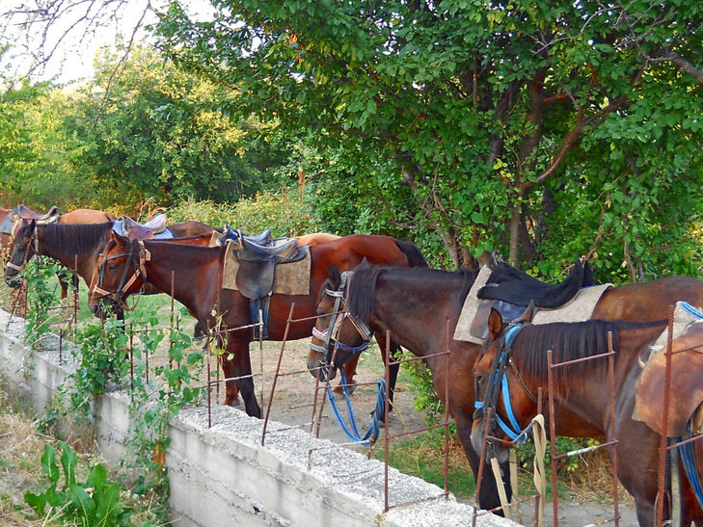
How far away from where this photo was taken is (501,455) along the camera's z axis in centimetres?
390

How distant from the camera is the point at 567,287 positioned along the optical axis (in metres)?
4.22

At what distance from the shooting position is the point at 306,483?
3.61 metres

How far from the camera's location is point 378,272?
5088mm

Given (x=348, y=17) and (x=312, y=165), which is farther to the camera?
(x=312, y=165)

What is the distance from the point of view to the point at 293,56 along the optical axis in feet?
16.9

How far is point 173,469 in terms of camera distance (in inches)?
188

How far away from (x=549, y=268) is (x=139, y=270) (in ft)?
11.6

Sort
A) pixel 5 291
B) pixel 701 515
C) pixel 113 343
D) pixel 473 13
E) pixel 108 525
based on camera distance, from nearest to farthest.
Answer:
pixel 701 515 < pixel 108 525 < pixel 473 13 < pixel 113 343 < pixel 5 291

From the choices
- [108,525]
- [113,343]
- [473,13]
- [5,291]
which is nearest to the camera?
[108,525]

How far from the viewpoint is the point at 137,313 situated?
5.35 meters

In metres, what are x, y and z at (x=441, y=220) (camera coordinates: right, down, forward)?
(0.72, -0.35, 5.64)

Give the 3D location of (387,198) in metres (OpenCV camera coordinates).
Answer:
(0.32, -0.58, 6.30)

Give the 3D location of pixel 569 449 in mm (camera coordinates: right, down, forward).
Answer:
(1645, 1404, 5306)

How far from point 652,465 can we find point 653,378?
410mm

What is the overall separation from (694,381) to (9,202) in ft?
65.2

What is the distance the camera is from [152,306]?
10.8 m

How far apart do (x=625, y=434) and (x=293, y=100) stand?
3715 mm

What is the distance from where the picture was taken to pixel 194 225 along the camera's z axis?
910 cm

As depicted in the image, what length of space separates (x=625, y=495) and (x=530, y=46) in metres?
3.25

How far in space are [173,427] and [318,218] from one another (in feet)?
19.4

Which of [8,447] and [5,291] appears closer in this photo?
[8,447]

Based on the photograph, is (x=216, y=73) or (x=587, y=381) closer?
(x=587, y=381)
